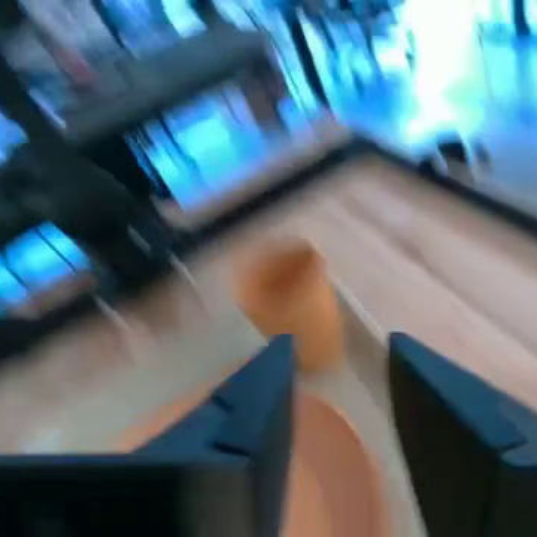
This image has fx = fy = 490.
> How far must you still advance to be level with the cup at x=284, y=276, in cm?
30.5 centimetres.
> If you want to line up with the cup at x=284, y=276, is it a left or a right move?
left
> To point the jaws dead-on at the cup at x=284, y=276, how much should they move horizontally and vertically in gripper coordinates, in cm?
Left by 2.5 centimetres / down by 10.1 centimetres.
